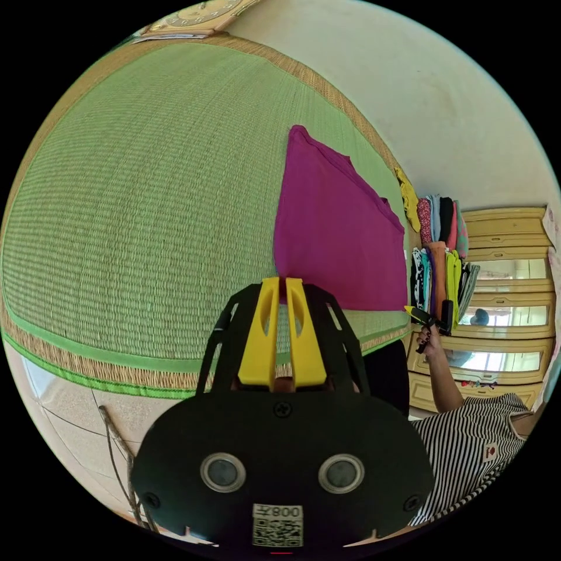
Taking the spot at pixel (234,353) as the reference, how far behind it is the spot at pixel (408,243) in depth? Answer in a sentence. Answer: The depth of the spot at pixel (408,243) exceeds that of the spot at pixel (234,353) by 59.8 cm.
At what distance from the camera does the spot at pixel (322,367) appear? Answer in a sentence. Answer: The camera sees the spot at pixel (322,367) at a depth of 6.7 cm.
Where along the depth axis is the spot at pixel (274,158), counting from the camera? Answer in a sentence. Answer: The distance from the camera to the spot at pixel (274,158) is 23.4 cm.
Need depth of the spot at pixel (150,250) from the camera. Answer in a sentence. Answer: The distance from the camera to the spot at pixel (150,250) is 14.2 cm.
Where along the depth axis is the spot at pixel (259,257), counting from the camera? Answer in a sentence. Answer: The spot at pixel (259,257) is at a depth of 22.1 cm.
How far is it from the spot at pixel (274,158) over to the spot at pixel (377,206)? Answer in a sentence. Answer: A string stretched from the spot at pixel (274,158) to the spot at pixel (377,206) would measure 35.4 cm.
